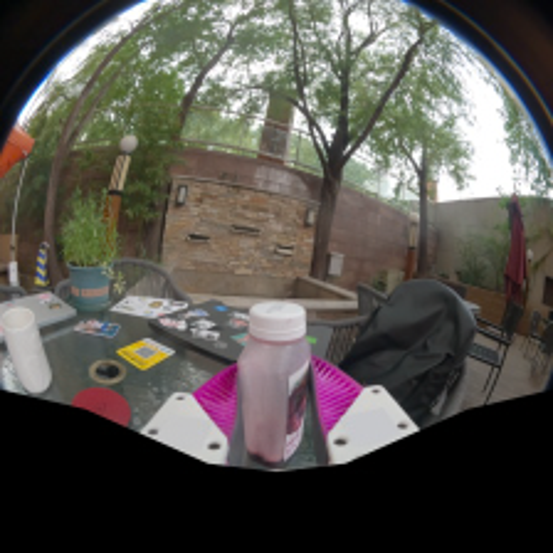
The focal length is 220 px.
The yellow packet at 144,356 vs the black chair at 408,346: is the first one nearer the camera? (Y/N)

Y

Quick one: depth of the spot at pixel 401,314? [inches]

approximately 17.8 in

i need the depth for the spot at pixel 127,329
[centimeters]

approximately 36.5 cm

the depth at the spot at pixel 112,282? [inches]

approximately 17.9 in

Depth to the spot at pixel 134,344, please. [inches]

approximately 12.6 in

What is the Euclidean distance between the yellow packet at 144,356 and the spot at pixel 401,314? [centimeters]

approximately 54.6 cm

